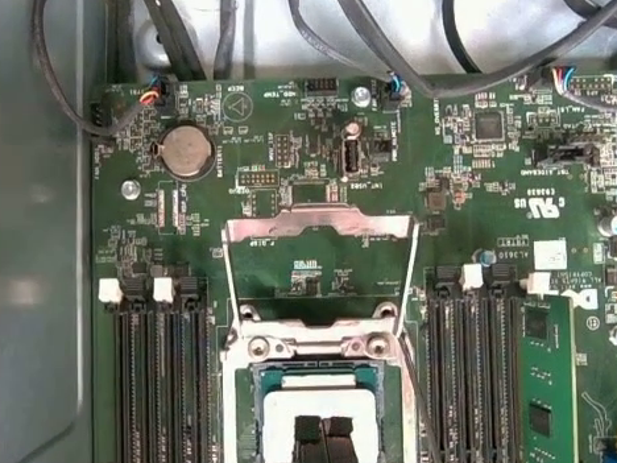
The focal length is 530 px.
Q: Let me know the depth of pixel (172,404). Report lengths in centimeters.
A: 20.4 cm
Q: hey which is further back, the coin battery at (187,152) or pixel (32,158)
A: The coin battery at (187,152)
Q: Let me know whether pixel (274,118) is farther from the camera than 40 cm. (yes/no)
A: No
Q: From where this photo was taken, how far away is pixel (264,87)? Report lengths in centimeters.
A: 21.4 cm
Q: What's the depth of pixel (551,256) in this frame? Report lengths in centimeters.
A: 21.1 cm
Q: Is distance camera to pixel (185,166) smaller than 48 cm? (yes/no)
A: Yes
